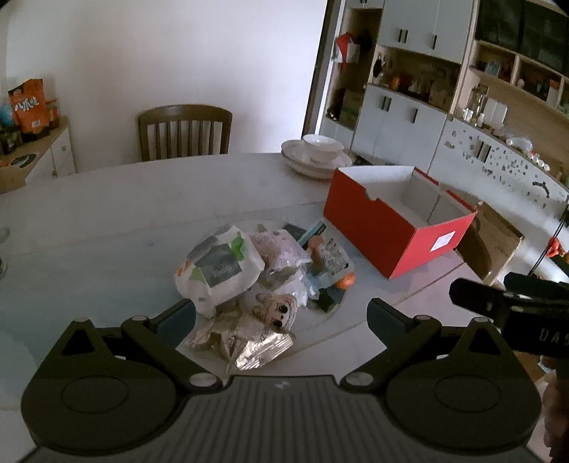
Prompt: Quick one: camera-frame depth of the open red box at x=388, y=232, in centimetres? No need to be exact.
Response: Around 42 cm.

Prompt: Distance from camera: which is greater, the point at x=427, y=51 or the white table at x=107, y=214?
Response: The point at x=427, y=51.

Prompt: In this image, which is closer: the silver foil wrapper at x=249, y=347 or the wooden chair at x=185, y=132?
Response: The silver foil wrapper.

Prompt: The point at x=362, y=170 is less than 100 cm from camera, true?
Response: Yes.

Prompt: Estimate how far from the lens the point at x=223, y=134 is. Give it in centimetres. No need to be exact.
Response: Around 122 cm.

